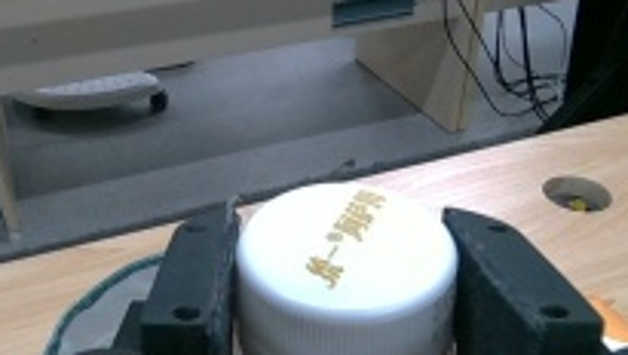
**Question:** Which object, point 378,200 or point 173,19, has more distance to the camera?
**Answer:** Point 173,19 is farther.

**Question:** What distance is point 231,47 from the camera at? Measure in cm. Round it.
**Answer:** 148 centimeters, roughly.

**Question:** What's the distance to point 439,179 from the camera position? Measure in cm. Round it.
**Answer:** Depth: 54 centimeters.

